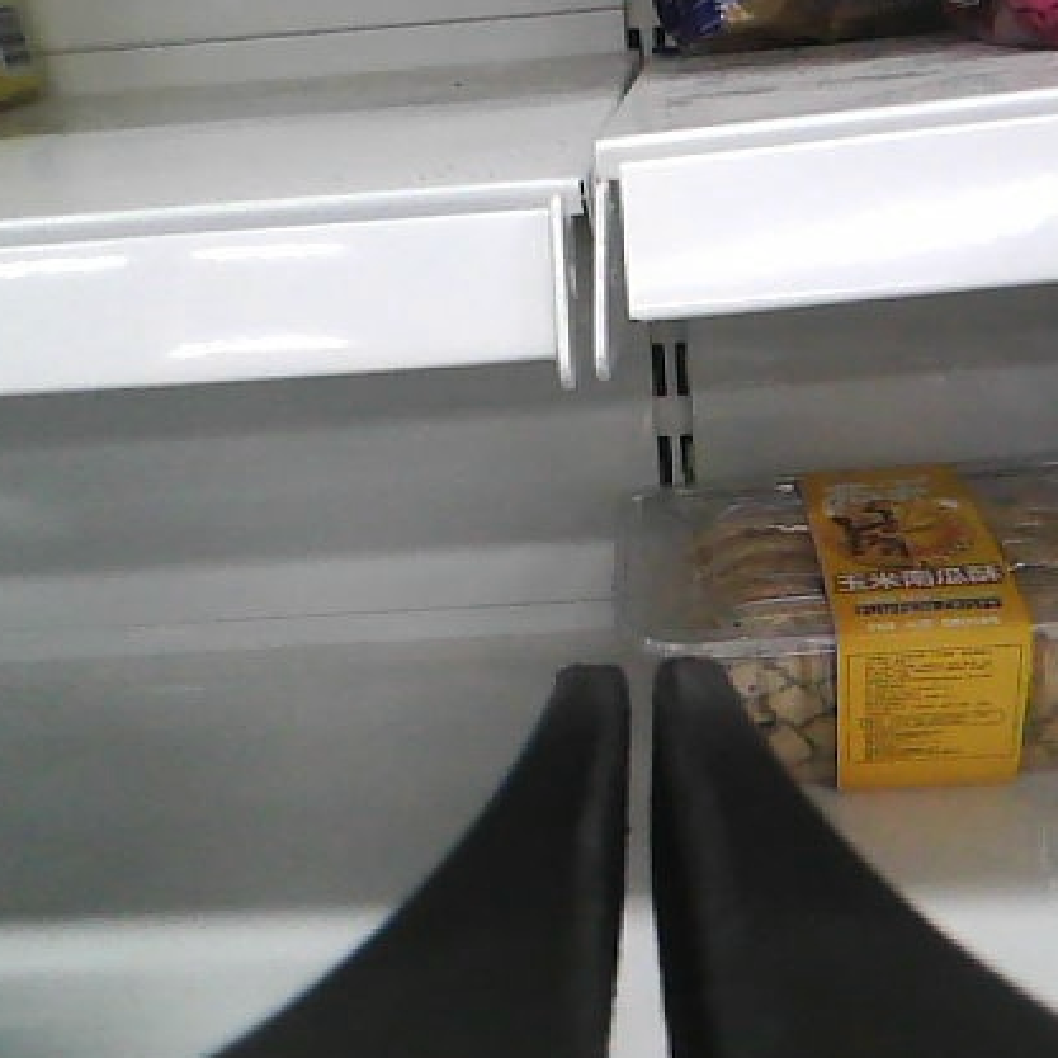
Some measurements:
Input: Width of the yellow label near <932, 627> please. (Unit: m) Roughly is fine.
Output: 0.07 m
